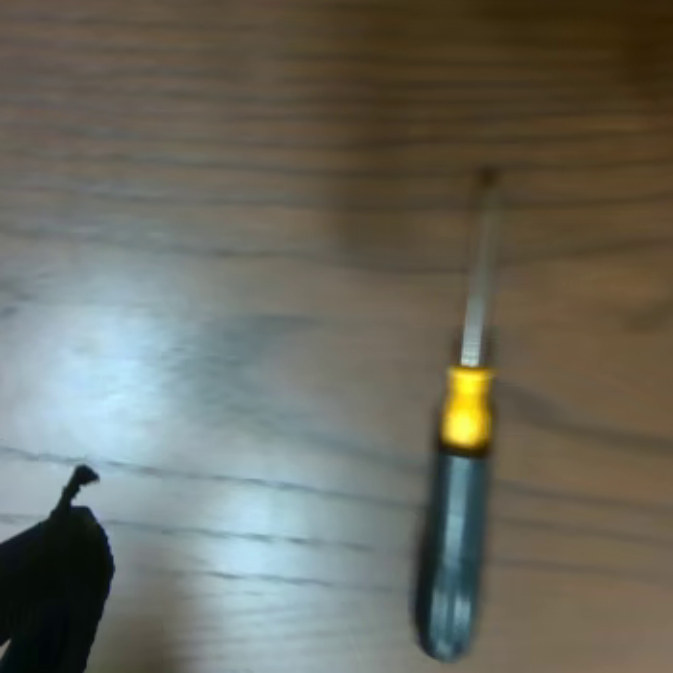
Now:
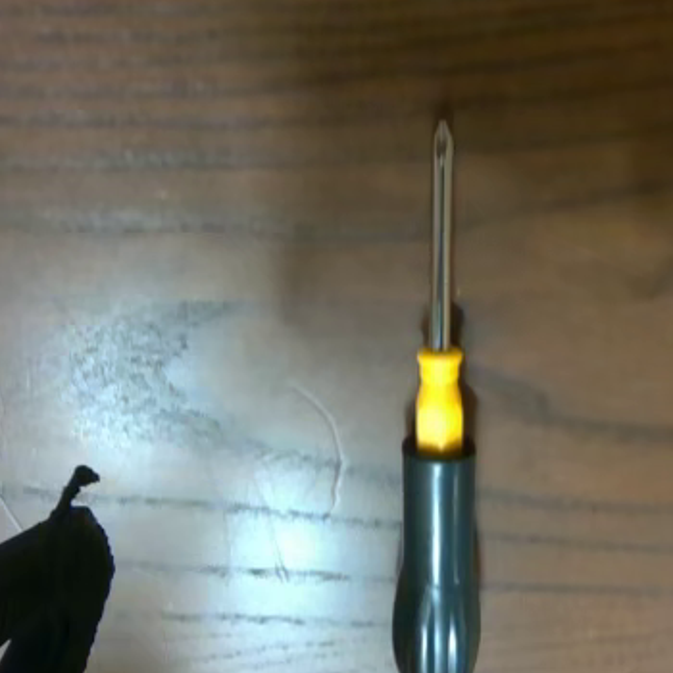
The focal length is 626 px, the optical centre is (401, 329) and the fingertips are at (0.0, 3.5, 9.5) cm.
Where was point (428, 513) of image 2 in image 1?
[448, 499]
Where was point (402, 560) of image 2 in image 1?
[422, 537]
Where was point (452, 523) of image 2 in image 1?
[469, 509]
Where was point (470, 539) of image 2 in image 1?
[482, 522]
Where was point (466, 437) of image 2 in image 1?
[490, 438]
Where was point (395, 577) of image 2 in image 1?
[414, 551]
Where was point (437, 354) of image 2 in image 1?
[468, 369]
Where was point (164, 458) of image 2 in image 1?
[230, 442]
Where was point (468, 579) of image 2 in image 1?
[478, 555]
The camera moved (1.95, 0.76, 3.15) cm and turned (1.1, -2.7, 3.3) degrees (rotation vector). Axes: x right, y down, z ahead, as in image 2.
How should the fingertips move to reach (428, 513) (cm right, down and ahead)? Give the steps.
Match in image 1: (448, 499)
Lens distortion: small
With the camera's turn undone = (448, 499) rotated by (-1.1, 2.7, -3.3) degrees = (488, 509)
Parallax in x = 488 - 428 = 60 px
Pixels from centre = 488 - 401 = 87 px
Depth = (focal length · move right - pixels from centre · move ahead) / parallax = (626 · 1.95 - 87 · 3.15) / 60 = (1220.7 - 274.05) / 60 = 946.65 / 60 = 15.8 cm
Right of the camera = (x - centre x) · depth / focal length = (428 - 401) · 15.8 / 626 = 0.7 cm
Down from the camera = (y - centre y) · depth / focal length = (513 - 329) · 15.8 / 626 = 4.6 cm
Offset = (right, down, depth) - fingertips = (0.7, 4.6, 15.8) - (0.0, 3.5, 9.5) = (0.7, 1.1, 6.3) cm
Between the fingers? no
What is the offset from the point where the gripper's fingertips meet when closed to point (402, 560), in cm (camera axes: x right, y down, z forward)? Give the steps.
Match in image 1: (422, 537)
Lens distortion: small
With the camera's turn undone = (422, 537) rotated by (-1.1, 2.7, -3.3) degrees = (464, 549)
Parallax in x = 464 - 402 = 62 px
Pixels from centre = 464 - 401 = 63 px
Depth = (focal length · move right - pixels from centre · move ahead) / parallax = (626 · 1.95 - 63 · 3.15) / 62 = (1220.7 - 198.45) / 62 = 1022.25 / 62 = 16.5 cm
Right of the camera = (x - centre x) · depth / focal length = (402 - 401) · 16.5 / 626 = 0.0 cm
Down from the camera = (y - centre y) · depth / focal length = (560 - 329) · 16.5 / 626 = 6.1 cm
Offset = (right, down, depth) - fingertips = (0.0, 6.1, 16.5) - (0.0, 3.5, 9.5) = (0.0, 2.6, 7.0) cm
Between the fingers? no
